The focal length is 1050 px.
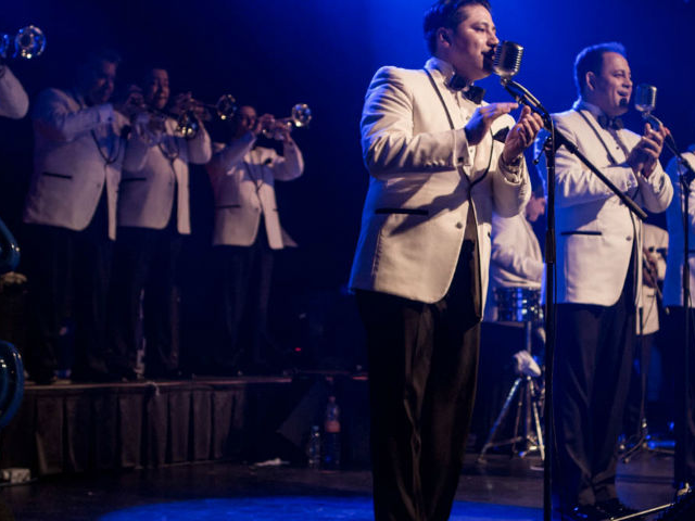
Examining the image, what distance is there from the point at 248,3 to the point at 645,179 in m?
5.97

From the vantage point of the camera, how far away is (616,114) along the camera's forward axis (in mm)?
5206

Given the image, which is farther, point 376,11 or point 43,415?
point 376,11

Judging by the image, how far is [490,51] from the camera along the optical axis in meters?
3.62

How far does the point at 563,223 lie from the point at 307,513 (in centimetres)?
191

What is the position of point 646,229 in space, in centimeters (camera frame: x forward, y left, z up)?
(952, -277, 29)

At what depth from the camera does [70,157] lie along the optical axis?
726 centimetres

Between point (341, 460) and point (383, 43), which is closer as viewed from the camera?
point (341, 460)

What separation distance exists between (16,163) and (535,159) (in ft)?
16.5

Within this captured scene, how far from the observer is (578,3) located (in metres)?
10.4

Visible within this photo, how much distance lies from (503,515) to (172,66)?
5.99 m

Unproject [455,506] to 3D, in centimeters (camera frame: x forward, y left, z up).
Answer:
(551, -57, -130)

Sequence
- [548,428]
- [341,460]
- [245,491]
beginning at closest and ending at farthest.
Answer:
[548,428], [245,491], [341,460]

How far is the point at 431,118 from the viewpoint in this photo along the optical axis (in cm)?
382

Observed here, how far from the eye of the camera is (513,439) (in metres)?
8.10

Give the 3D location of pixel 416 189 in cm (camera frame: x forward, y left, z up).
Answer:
(363, -24, 25)

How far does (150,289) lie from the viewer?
8.21 m

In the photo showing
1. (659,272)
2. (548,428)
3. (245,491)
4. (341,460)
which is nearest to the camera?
(548,428)

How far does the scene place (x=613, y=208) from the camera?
4.94 metres

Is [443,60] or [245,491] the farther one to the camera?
[245,491]

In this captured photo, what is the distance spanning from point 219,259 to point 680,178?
4533 mm

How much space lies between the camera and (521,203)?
386 centimetres

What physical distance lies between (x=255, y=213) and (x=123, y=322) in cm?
151
